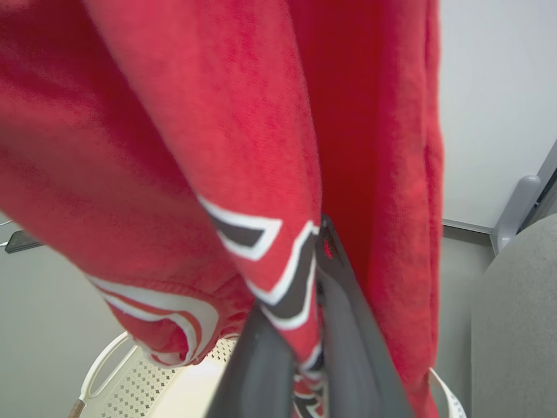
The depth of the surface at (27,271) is 30.0 inches.
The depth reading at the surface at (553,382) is 8.3 inches.
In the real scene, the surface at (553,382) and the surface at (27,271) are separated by 40.6 inches, point to point.
